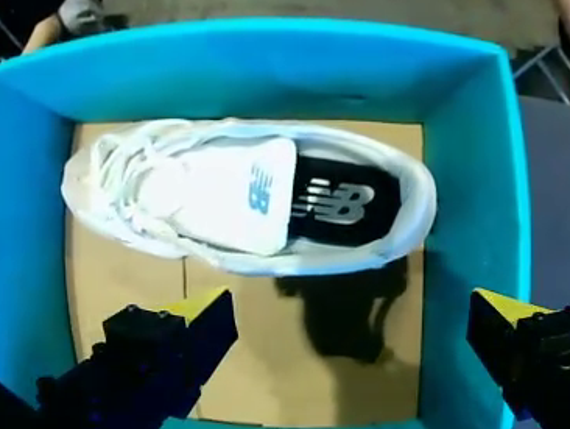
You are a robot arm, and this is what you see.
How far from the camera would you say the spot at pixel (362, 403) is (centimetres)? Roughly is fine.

26

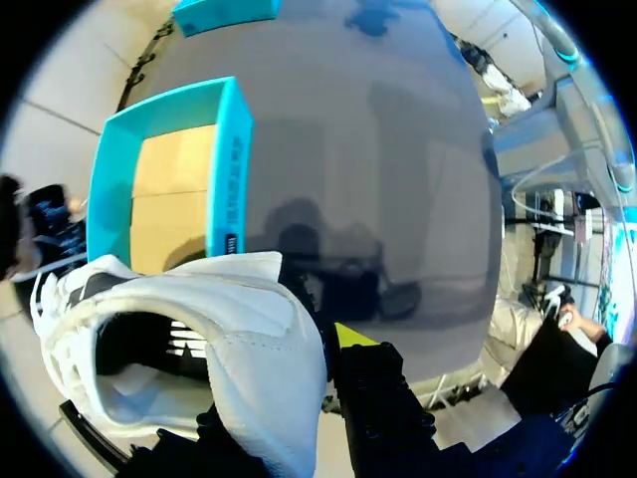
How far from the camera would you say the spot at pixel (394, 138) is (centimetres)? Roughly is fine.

38

